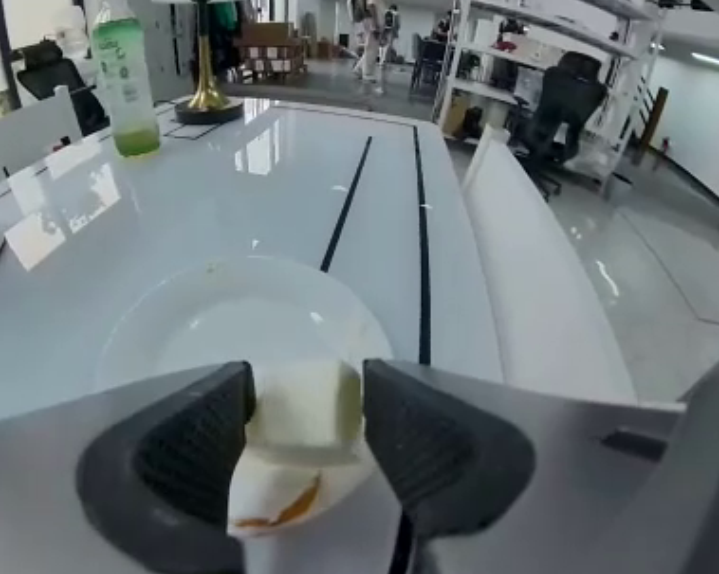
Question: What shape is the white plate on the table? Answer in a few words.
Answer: Round, like a circle

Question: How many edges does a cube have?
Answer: A cube has twelve edges.

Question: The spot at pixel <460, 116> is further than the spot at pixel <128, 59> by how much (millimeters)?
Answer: It's 2169mm deeper.

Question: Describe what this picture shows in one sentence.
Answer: A black-fingered gripper holds a pale, blocky object over a white plate on a glossy white table, with a bottle, a gold lamp-like stand, shelves and office chairs beyond.

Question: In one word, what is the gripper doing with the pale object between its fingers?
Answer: Holding

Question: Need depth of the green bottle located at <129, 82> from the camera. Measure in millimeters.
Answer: Estimated at 200mm.

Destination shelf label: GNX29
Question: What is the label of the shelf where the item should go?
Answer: The item should go to the shelf labelled GNX29.

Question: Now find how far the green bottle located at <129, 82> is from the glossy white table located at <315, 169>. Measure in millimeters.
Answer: Somewhere around 243mm.

